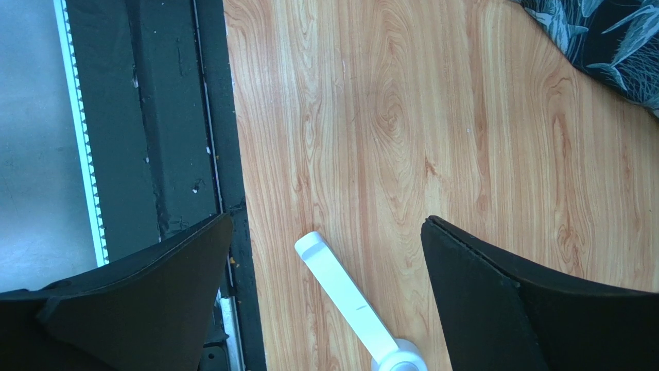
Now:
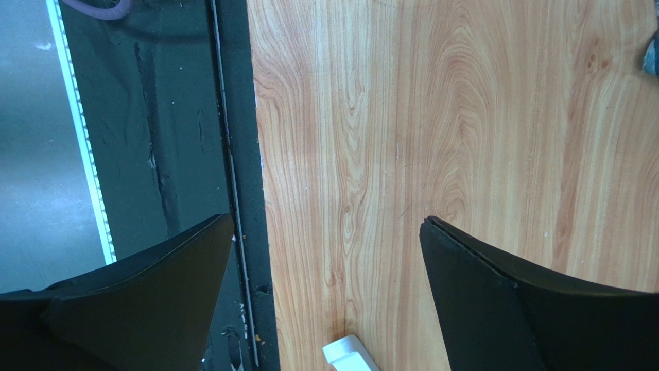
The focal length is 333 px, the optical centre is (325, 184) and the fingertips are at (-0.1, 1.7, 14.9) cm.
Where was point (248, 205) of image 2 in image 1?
[221, 127]
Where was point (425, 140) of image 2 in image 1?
[364, 57]
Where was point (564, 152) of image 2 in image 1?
[469, 62]
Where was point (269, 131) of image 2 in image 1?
[238, 54]
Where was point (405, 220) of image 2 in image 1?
[356, 125]
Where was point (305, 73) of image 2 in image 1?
[266, 6]
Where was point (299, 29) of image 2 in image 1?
out of view
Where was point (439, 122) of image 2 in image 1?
[373, 42]
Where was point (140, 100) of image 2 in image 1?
[126, 28]
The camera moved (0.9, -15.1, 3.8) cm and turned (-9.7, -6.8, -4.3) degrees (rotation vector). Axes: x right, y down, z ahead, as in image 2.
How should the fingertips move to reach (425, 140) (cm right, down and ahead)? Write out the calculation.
Match in image 1: (364, 57)
Lens distortion: small
With the camera's turn undone = (364, 57) rotated by (9.7, 6.8, 4.3) degrees = (423, -12)
Shift in y = -12 - 140 = -152 px
Pixels from centre = -12 - 184 = -196 px
Depth = (focal length · move down - pixels from centre · move ahead) / shift = (333 · (-15.1) - (-196) · 3.8) / (-152) = (-5028.3 - (-744.8)) / (-152) = -4283.5 / (-152) = 28.2 cm
Right of the camera = (x - centre x) · depth / focal length = (425 - 325) · 28.2 / 333 = 8.5 cm
Down from the camera = (y - centre y) · depth / focal length = (140 - 184) · 28.2 / 333 = -3.7 cm
Offset = (right, down, depth) - fingertips = (8.5, -3.7, 28.2) - (-0.1, 1.7, 14.9) = (8.6, -5.4, 13.3) cm
Between the fingers? no
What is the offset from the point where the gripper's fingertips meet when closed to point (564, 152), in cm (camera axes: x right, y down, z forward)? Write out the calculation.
Match in image 1: (469, 62)
Lens distortion: small
With the camera's turn undone = (469, 62) rotated by (9.7, 6.8, 4.3) degrees = (546, -3)
Shift in y = -3 - 152 = -155 px
Pixels from centre = -3 - 184 = -187 px
Depth = (focal length · move down - pixels from centre · move ahead) / shift = (333 · (-15.1) - (-187) · 3.8) / (-155) = (-5028.3 - (-710.6)) / (-155) = -4317.7 / (-155) = 27.9 cm
Right of the camera ≈ 20.3 cm
Down from the camera ≈ -2.7 cm
Offset = (right, down, depth) - fingertips = (20.3, -2.7, 27.9) - (-0.1, 1.7, 14.9) = (20.4, -4.4, 13.0) cm
Between the fingers? no
